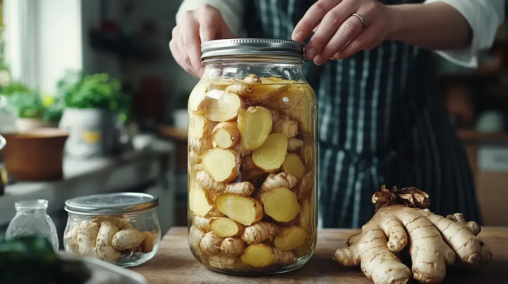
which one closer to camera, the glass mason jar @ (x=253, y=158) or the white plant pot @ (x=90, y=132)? glass mason jar
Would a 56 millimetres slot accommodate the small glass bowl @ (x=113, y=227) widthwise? nope
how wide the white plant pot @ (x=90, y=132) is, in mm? 132
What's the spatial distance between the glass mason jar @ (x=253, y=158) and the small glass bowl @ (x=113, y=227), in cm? 15.7
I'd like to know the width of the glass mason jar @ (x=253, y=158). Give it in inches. 4.6
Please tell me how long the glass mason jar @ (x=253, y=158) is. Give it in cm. 22.2
